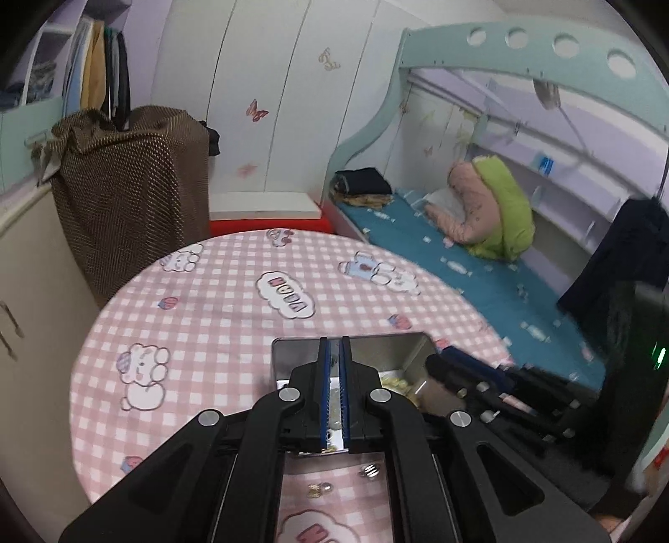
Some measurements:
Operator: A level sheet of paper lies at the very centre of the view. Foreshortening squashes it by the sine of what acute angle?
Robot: roughly 34 degrees
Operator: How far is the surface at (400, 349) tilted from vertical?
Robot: roughly 0 degrees
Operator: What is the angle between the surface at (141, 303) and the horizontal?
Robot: roughly 0 degrees
